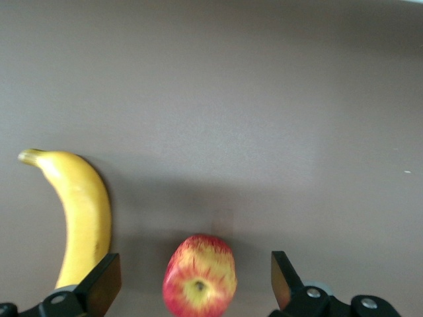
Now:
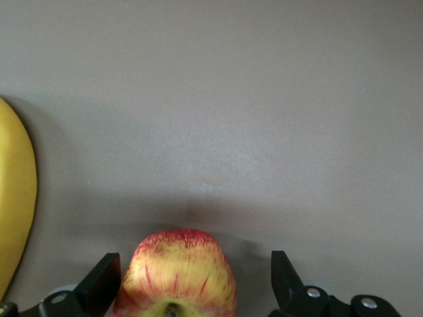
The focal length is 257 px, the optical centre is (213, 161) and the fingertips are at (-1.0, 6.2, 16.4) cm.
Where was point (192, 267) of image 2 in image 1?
[218, 265]
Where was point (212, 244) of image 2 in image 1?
[230, 254]
